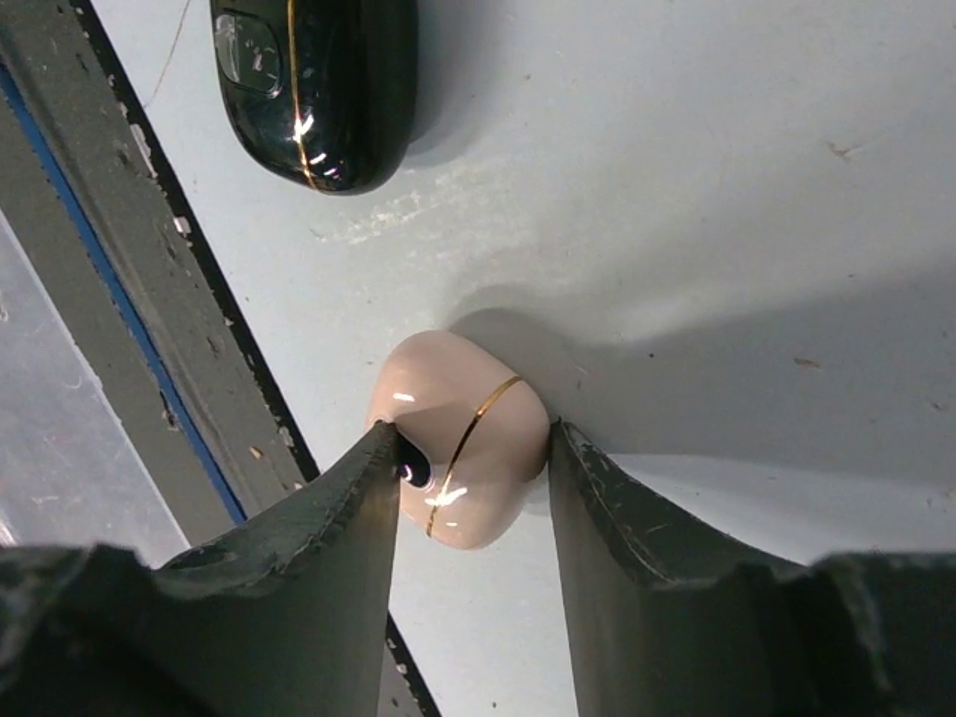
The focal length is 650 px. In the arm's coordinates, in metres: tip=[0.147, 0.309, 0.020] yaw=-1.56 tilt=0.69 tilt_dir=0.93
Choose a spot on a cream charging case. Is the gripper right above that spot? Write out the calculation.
Cream charging case: at (445, 396)
Going straight down, the gripper lands at: (476, 434)
Offset right in the image ≈ -0.004 m
Offset up in the image ≈ 0.012 m
Image right, in the arm's axes = (cos(yaw), sin(yaw)) = (cos(-1.56), sin(-1.56)) = (0.011, -1.000)
Image up, in the arm's axes = (-sin(yaw), cos(yaw)) = (1.000, 0.011)
Move = offset right × image right + offset up × image up = -0.004 × (0.011, -1.000) + 0.012 × (1.000, 0.011) = (0.012, 0.004) m
Target = tip + move = (0.147, 0.309) + (0.012, 0.004) = (0.159, 0.313) m
Distance to move = √(0.012² + 0.004²) = 0.013 m
Lined up (within 0.02 m)? 0.013 < 0.02, so yes
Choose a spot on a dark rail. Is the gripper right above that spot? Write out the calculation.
Dark rail: at (162, 312)
Going straight down, the gripper lands at: (476, 434)
Offset right in the image ≈ -0.141 m
Offset up in the image ≈ -0.007 m, ignoring height (the point only appears above the landing spot because of the viewpoint)
Image right, in the arm's axes = (cos(yaw), sin(yaw)) = (cos(-1.56), sin(-1.56)) = (0.011, -1.000)
Image up, in the arm's axes = (-sin(yaw), cos(yaw)) = (1.000, 0.011)
Move = offset right × image right + offset up × image up = -0.141 × (0.011, -1.000) + (-0.007) × (1.000, 0.011) = (-0.009, 0.141) m
Target = tip + move = (0.147, 0.309) + (-0.009, 0.141) = (0.138, 0.450) m
Distance to move = √((-0.009)² + 0.141²) = 0.141 m
Lined up (within 0.02 m)? 0.141 ≥ 0.02, so no
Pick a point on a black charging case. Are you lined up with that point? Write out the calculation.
Black charging case: at (315, 84)
Going straight down, the gripper lands at: (476, 434)
Offset right in the image ≈ -0.026 m
Offset up in the image ≈ 0.074 m
Image right, in the arm's axes = (cos(yaw), sin(yaw)) = (cos(-1.56), sin(-1.56)) = (0.011, -1.000)
Image up, in the arm's axes = (-sin(yaw), cos(yaw)) = (1.000, 0.011)
Move = offset right × image right + offset up × image up = -0.026 × (0.011, -1.000) + 0.074 × (1.000, 0.011) = (0.074, 0.027) m
Target = tip + move = (0.147, 0.309) + (0.074, 0.027) = (0.221, 0.336) m
Distance to move = √(0.074² + 0.027²) = 0.079 m
Lined up (within 0.02 m)? 0.079 ≥ 0.02, so no
